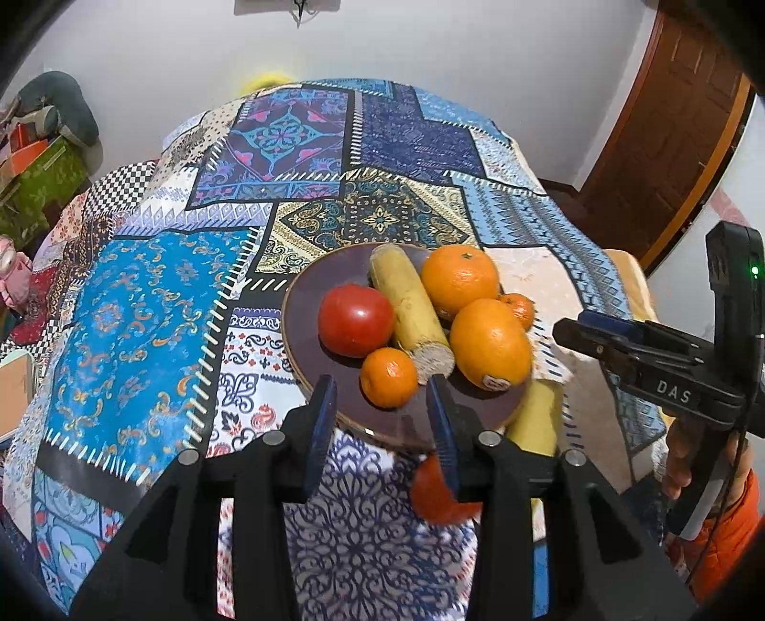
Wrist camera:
Suppose the fingers open to 3 centimeters. Is the red tomato at column 357, row 317 too wide to slip between them?
yes
From the long yellow-green fruit at column 418, row 330, in which camera directions and by how much does the red tomato at column 357, row 317 lie? Left/right, up/down, forward/back please. In cm, please.
3.7 left / 0.8 up / 1.3 back
